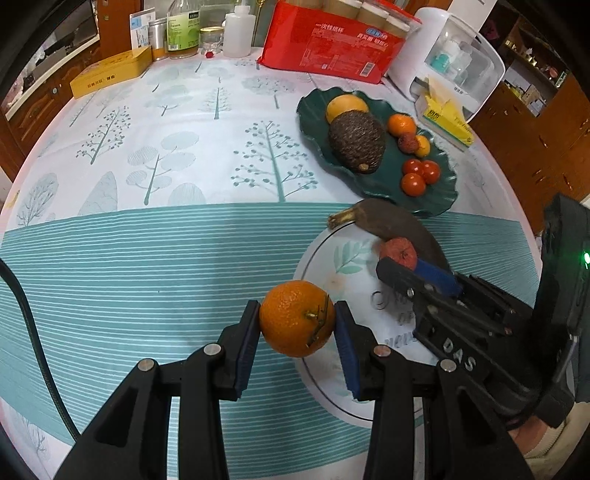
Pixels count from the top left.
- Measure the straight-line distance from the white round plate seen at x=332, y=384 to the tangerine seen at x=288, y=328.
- roughly 3.6 inches
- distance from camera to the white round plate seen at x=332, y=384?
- roughly 5.8 inches
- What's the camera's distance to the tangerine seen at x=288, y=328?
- roughly 3.7 inches
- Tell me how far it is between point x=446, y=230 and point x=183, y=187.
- roughly 11.9 inches
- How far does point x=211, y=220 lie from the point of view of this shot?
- roughly 7.1 inches
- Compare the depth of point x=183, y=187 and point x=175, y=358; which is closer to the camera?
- point x=175, y=358
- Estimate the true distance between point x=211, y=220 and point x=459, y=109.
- roughly 22.1 inches
